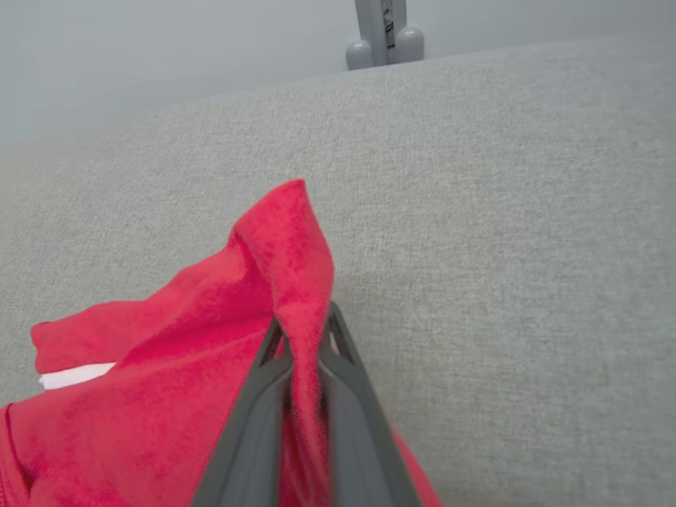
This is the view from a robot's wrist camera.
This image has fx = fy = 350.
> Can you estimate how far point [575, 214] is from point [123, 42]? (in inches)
25.7
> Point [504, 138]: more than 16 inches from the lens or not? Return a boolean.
false
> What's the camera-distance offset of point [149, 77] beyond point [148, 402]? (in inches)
17.7
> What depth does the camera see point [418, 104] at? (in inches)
9.5
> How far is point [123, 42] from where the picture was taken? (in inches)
20.9
